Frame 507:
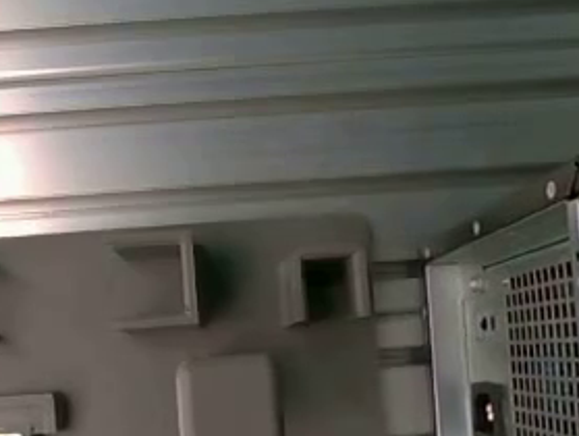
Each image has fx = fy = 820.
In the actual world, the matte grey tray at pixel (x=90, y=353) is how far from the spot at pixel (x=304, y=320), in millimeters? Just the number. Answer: 99
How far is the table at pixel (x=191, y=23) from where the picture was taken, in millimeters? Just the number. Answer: 392
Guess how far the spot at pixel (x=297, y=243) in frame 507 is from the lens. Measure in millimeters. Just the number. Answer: 372
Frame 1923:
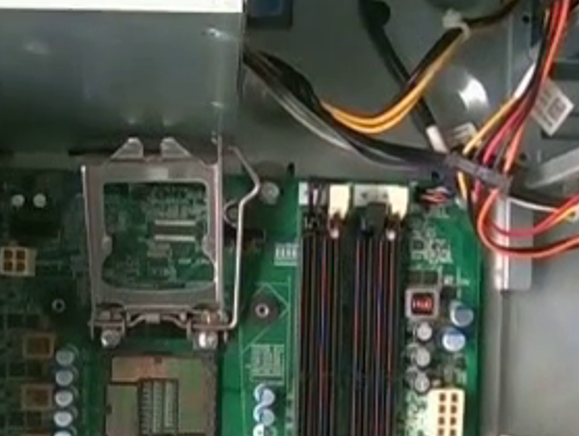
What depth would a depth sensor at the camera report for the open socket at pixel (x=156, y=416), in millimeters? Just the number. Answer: 292
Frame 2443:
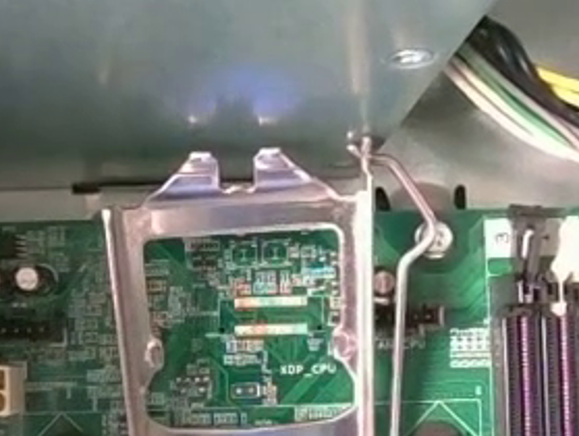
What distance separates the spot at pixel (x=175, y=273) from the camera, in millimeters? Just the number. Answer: 169
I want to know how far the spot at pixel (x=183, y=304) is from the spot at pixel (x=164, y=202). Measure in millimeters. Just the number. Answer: 31
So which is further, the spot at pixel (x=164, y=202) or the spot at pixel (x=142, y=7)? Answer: spot at pixel (x=164, y=202)
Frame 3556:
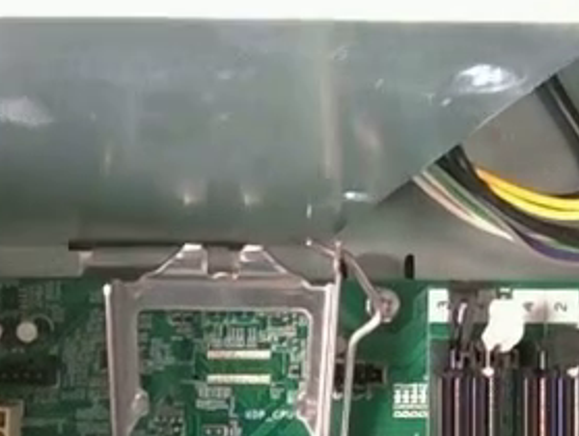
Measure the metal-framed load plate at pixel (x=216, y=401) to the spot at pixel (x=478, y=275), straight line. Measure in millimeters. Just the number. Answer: 73
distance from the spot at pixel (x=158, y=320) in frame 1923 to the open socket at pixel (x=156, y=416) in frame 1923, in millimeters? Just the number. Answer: 35
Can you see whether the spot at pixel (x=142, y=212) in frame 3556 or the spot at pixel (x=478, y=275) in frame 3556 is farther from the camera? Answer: spot at pixel (x=478, y=275) in frame 3556
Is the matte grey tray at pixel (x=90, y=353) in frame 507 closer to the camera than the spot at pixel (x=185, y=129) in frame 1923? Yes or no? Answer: No
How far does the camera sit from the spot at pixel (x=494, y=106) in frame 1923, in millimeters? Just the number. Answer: 327
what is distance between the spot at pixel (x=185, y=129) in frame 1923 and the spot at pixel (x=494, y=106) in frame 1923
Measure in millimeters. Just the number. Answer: 126
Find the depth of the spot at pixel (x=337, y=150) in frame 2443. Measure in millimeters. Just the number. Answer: 154
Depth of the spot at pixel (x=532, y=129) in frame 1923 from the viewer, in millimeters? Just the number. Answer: 319
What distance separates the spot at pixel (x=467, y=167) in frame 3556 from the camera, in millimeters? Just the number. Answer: 184
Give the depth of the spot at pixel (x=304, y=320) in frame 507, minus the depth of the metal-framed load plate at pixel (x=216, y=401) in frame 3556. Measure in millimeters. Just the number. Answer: 140
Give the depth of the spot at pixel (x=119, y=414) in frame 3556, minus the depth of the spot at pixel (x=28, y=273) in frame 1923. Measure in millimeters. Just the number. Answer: -117
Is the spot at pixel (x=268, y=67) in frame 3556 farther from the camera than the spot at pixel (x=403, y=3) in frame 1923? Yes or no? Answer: No
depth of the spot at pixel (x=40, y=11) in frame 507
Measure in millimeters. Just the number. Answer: 388
